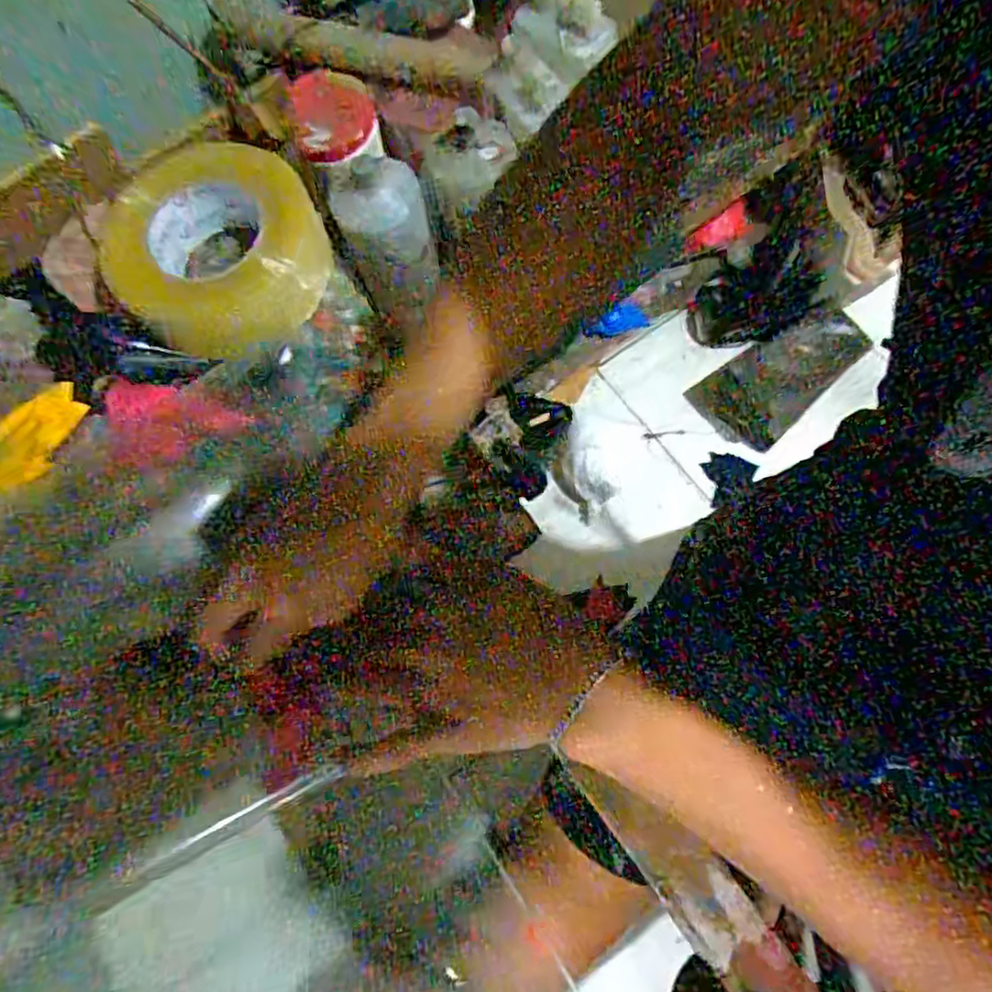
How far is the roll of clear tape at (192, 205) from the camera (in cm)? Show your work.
Edge pixels: (98, 251), (333, 251)
Real size ≈ 16.2 cm
Size in the image = 333 − 98 = 235 px
Focal length ≈ 660 px
Distance = focal length × real size / size in the image = 660 × 16.2 / 235 = 45.5 cm
